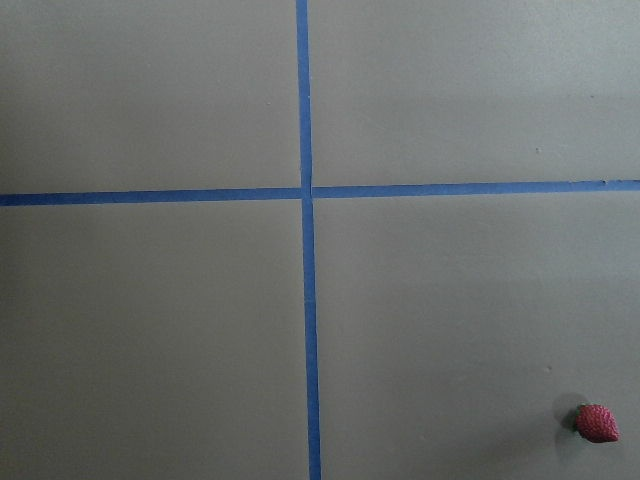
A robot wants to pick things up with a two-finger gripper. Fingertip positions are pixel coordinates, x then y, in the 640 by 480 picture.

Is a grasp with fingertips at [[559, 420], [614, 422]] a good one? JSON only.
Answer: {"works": true}

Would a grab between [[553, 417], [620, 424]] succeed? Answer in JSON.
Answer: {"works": true}

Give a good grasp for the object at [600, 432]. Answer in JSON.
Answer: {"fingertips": [[553, 415], [620, 424]]}

